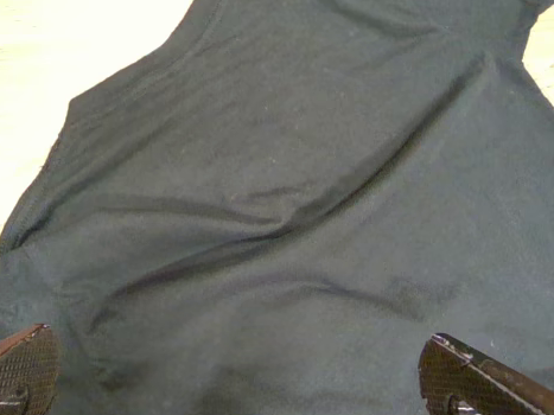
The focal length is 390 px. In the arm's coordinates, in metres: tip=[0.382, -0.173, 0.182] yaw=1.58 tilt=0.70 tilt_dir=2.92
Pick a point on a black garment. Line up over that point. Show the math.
Black garment: at (320, 192)
Where the gripper would land: (189, 313)
Gap right in the picture ≈ 0.103 m
Gap up in the picture ≈ 0.096 m
Picture right, in the arm's axes = (cos(yaw), sin(yaw)) = (cos(1.58), sin(1.58)) = (-0.009, 1.000)
Picture up, in the arm's axes = (-sin(yaw), cos(yaw)) = (-1.000, -0.009)
Move = gap right × picture right + gap up × picture up = 0.103 × (-0.009, 1.000) + 0.096 × (-1.000, -0.009) = (-0.097, 0.102) m
Target = tip + move = (0.382, -0.173) + (-0.097, 0.102) = (0.285, -0.071) m
Length of the move = √((-0.097)² + 0.102²) = 0.141 m
Lined up to begin with (within 0.02 m)? 0.141 ≥ 0.02, so no
